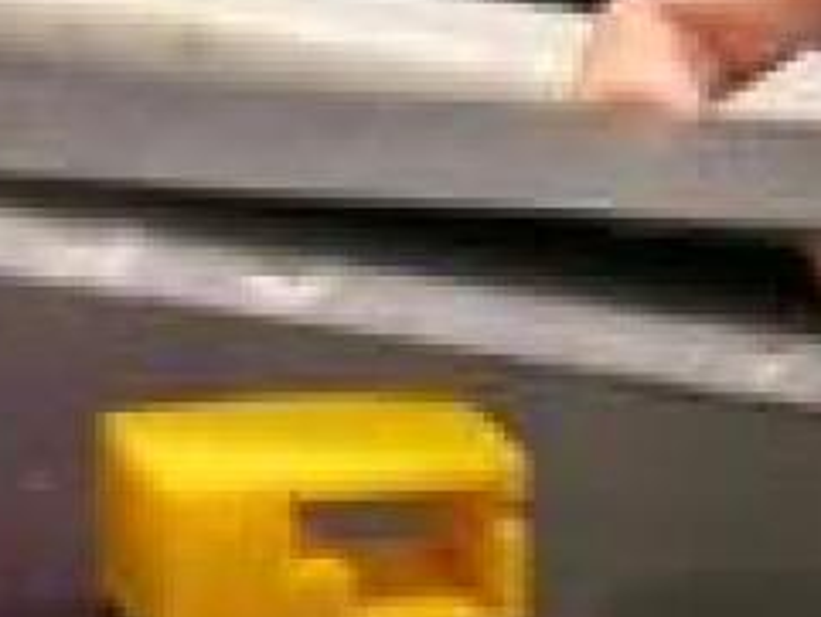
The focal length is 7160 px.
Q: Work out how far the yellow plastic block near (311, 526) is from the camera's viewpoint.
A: 953 millimetres
